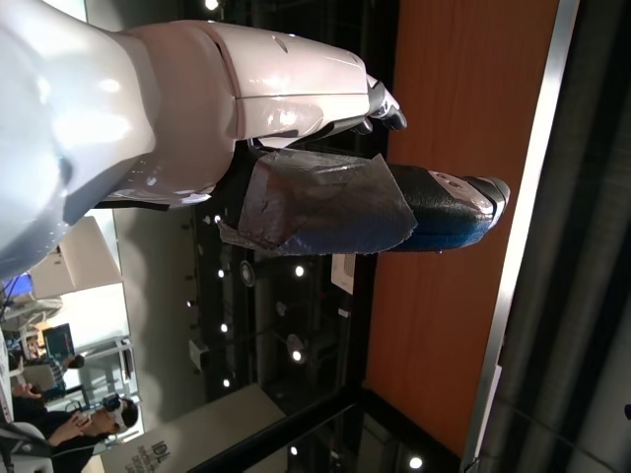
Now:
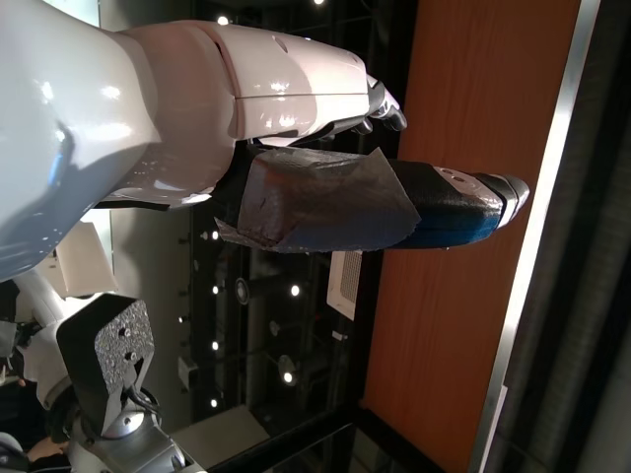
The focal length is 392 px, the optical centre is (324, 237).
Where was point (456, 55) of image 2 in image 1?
[442, 38]
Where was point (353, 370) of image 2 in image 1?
[354, 352]
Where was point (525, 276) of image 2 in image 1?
[516, 256]
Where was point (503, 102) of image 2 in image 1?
[489, 86]
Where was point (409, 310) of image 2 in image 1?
[405, 294]
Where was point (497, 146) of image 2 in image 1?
[485, 131]
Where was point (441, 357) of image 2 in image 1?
[437, 339]
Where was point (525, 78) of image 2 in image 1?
[510, 61]
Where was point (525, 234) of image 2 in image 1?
[515, 218]
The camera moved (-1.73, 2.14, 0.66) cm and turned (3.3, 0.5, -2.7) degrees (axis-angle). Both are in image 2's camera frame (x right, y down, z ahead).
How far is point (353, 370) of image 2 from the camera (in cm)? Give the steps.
Same point in image 1: (354, 352)
Lens distortion: small
With the camera's turn undone = (354, 352) rotated by (-3.3, -0.5, 2.7) degrees = (345, 378)
Disparity in x = 345 - 353 = -8 px, too small to triangulate
Depth by eye: about 83.2 cm
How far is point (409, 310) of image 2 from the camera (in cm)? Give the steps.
Same point in image 1: (405, 294)
Lens distortion: small
With the camera's turn undone = (405, 294) rotated by (-3.3, -0.5, 2.7) degrees = (399, 321)
Disparity in y = 321 - 310 = 11 px
Pixels from centre = 321 - 237 = 84 px
Depth = (focal length * move down - pixels from centre * move ahead) / disparity = (392 * 2.14 - 84 * 0.66) / 11 = (838.88 - 55.44) / 11 = 783.44 / 11 = 71.2 cm
